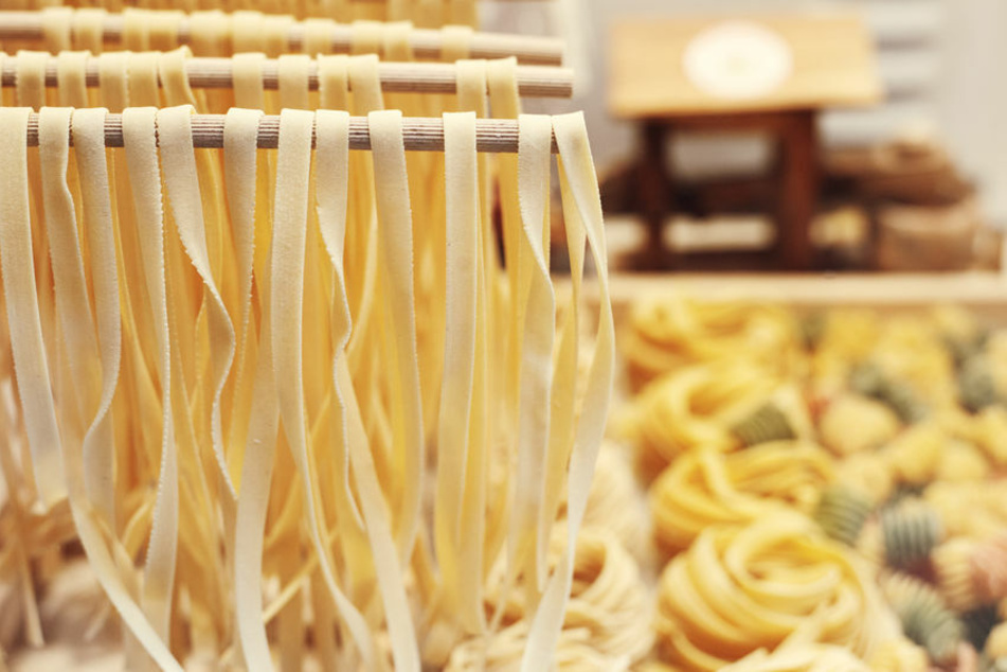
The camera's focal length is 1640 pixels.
I want to know how far the wooden tabletop at pixel [806, 83] is from the wooden dowel rod at pixel [358, 134]. Measure in millimetres. -> 594 mm.
I want to know how far the blurred wooden stool at pixel [738, 101] is from the yellow pasta nest at pixel [759, 593]. Measure in millimetres. -> 479 mm.
I want to know how far the surface at [312, 77] is from the surface at [203, 519]. Measure in millimetres. -> 146 mm.
I want to know how far the surface at [691, 110] is from the surface at [579, 224]. Measure in millimetres. -> 549 mm.
Tell me if the blurred wooden stool at pixel [738, 101] is nearer to the camera than 2000 mm. Return a boolean. -> True
